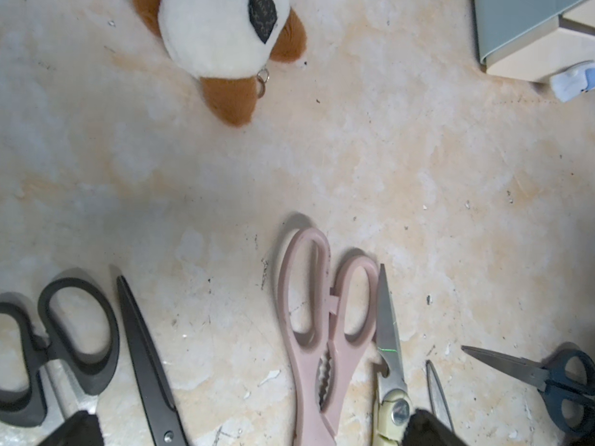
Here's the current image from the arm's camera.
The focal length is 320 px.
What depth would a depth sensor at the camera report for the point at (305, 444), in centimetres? 17.4
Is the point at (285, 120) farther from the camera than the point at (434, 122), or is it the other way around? point at (434, 122)
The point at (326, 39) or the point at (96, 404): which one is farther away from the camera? point at (326, 39)
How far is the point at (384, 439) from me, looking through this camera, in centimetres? 20.1
